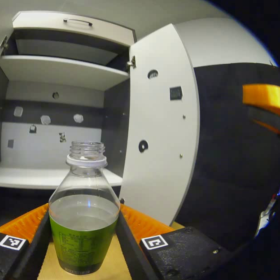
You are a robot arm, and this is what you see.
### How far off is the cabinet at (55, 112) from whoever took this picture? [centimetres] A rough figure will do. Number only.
55

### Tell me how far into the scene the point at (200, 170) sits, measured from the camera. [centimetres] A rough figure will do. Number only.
101

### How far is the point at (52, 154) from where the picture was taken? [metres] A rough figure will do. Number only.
0.55

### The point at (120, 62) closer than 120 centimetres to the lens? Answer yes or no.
Yes

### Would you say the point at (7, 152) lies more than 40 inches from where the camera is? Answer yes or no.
No

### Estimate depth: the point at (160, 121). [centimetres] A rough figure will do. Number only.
38

